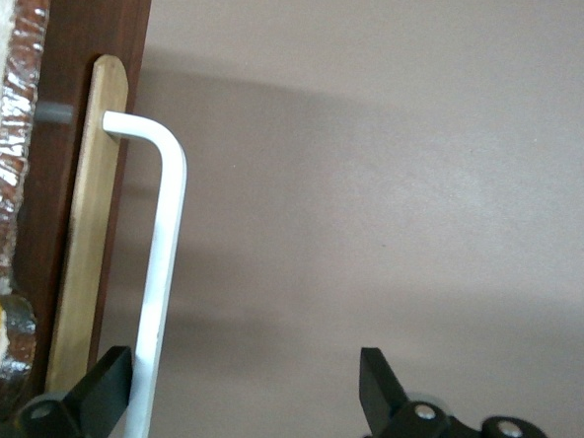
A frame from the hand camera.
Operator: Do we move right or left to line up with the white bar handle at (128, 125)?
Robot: Left
